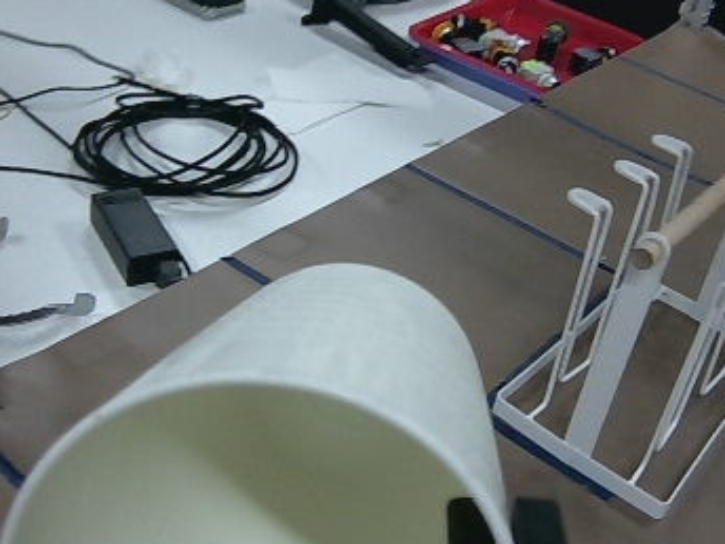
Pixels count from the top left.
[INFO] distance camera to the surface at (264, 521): 22.5 cm
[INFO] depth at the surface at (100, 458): 18.7 cm
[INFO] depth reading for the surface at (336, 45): 164.7 cm
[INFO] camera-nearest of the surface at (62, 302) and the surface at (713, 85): the surface at (62, 302)
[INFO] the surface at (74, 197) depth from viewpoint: 110.8 cm
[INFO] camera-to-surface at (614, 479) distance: 61.9 cm
